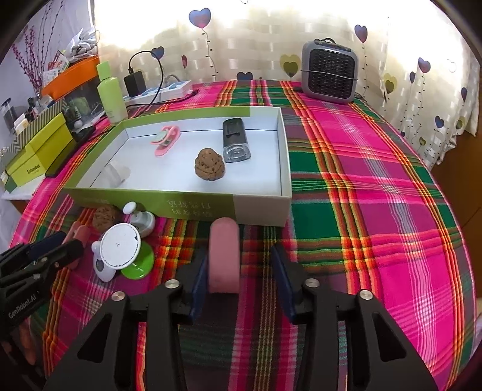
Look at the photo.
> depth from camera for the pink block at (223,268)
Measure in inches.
about 3.9 in
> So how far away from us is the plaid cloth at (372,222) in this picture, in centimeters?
about 13.4 cm
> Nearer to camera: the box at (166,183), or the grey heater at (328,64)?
the box
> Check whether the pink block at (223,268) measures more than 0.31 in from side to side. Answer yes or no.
yes
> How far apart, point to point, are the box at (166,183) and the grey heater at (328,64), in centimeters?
about 35.5 cm
